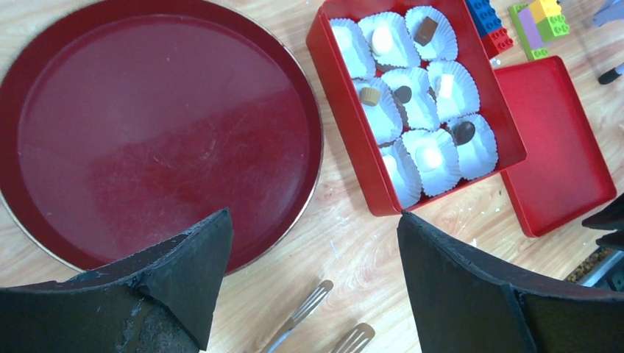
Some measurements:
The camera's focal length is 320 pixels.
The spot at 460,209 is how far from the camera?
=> 42.1 centimeters
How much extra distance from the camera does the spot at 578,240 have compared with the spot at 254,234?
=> 13.4 centimeters
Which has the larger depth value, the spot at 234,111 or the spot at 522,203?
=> the spot at 522,203
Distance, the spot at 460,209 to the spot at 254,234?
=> 27.0 centimeters
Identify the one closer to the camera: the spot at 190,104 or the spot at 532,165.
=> the spot at 190,104
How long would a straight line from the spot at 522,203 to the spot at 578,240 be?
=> 11.3 centimeters
